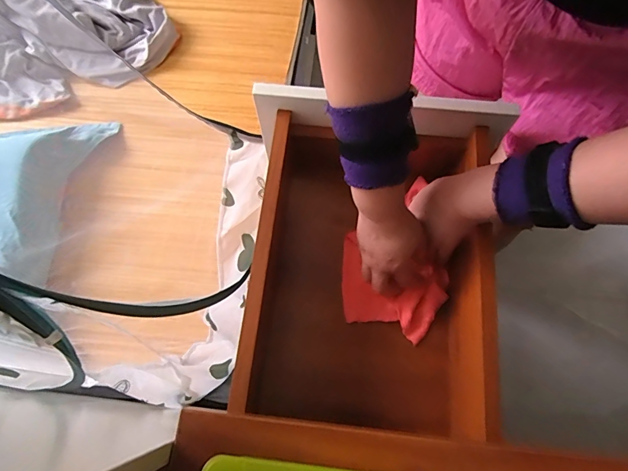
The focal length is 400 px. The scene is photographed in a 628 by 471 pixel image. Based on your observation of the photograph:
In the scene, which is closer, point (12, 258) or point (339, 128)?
point (339, 128)

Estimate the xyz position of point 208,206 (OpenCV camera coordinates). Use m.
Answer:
(-0.198, -0.054, 0.743)

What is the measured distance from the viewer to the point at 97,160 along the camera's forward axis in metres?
0.77

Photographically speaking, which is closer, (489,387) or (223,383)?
(489,387)

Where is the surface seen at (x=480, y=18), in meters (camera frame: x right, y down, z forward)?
(0.192, -0.250, 0.454)

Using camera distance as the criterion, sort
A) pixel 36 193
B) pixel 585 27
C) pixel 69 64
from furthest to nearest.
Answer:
pixel 69 64, pixel 36 193, pixel 585 27

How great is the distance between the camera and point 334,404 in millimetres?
570

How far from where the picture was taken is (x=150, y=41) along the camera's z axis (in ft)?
2.72

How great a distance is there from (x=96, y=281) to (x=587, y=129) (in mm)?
764

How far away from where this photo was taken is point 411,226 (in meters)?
0.45

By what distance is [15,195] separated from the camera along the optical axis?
672mm

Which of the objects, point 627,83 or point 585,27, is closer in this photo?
point 585,27

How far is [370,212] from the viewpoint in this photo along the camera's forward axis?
444 mm

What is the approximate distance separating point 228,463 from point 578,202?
33.5 centimetres

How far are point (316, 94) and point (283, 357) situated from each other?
0.39 metres

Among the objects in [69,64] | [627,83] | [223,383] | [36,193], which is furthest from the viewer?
[69,64]

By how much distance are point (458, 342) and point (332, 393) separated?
0.20m

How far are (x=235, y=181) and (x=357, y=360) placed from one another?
1.137 ft

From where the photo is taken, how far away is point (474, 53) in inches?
20.32

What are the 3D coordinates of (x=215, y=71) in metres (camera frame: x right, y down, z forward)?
(-0.216, -0.360, 0.866)

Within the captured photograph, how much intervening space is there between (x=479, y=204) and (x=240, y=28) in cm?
75.3

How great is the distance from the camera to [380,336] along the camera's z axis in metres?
0.59

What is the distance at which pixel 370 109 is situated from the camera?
35.4 centimetres
